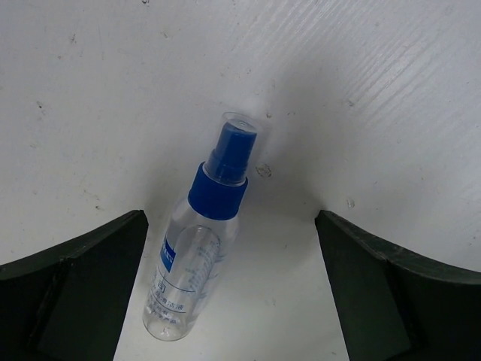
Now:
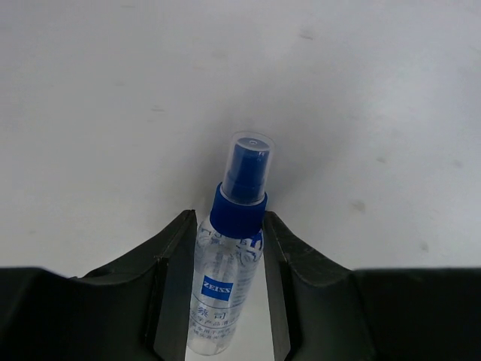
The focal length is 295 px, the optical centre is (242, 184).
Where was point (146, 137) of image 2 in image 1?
[30, 137]
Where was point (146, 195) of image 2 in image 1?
[55, 194]
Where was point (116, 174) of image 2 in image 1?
[20, 179]
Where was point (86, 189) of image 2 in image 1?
[2, 199]
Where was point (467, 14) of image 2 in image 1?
out of view
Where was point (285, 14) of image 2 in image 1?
out of view
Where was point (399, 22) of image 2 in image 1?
out of view
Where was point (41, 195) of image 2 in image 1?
out of view
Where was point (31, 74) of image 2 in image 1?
out of view
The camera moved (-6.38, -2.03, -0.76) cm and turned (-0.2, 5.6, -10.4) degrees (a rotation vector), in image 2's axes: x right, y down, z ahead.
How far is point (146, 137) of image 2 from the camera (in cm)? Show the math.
Match in image 1: (30, 137)
Lens distortion: small
Corrected for the turn = (30, 137) rotated by (0.2, -5.6, 10.4) degrees = (-4, 89)
Shift in x = -4 - 146 = -150 px
Pixels from centre = -4 - 242 = -246 px
Depth = (focal length * move right - pixels from centre * move ahead) / shift = (295 * (-6.38) - (-246) * (-0.76)) / (-150) = (-1882.1 - 186.96) / (-150) = -2069.06 / (-150) = 13.8 cm
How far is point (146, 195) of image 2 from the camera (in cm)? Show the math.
Match in image 1: (55, 194)
Lens distortion: small
Corrected for the turn = (55, 194) rotated by (0.2, -5.6, 10.4) degrees = (13, 155)
Shift in x = 13 - 146 = -133 px
Pixels from centre = 13 - 242 = -229 px
Depth = (focal length * move right - pixels from centre * move ahead) / shift = (295 * (-6.38) - (-229) * (-0.76)) / (-133) = (-1882.1 - 174.04) / (-133) = -2056.14 / (-133) = 15.5 cm
